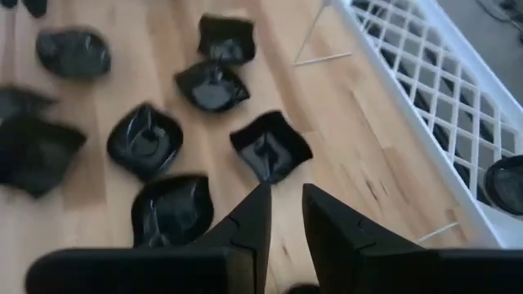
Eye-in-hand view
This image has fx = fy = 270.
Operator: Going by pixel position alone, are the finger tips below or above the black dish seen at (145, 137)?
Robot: In the picture, the finger tips are below the black dish seen at (145, 137).
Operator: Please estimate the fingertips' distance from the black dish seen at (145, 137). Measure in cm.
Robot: Approximately 26.1 centimetres.
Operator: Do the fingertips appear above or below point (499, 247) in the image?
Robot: In the image, the fingertips are above point (499, 247).
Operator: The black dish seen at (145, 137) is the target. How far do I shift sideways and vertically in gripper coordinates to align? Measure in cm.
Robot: The gripper should go 15.1 centimetres to the left and 4.4 centimetres down.
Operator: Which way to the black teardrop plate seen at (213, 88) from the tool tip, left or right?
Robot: Left, that's it.
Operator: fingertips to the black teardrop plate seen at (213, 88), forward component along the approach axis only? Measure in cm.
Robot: About 28.0 centimetres, forward only.
